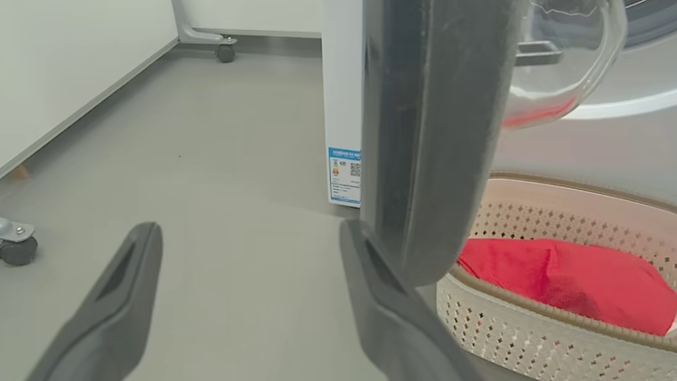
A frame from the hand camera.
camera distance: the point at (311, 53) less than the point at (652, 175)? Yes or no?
No.
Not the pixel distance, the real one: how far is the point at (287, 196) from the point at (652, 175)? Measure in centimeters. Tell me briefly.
Approximately 51.4 cm.
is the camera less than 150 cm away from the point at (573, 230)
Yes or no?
Yes.
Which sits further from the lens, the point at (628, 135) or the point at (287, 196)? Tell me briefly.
Farther: the point at (287, 196)
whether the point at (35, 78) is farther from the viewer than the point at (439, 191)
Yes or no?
Yes.
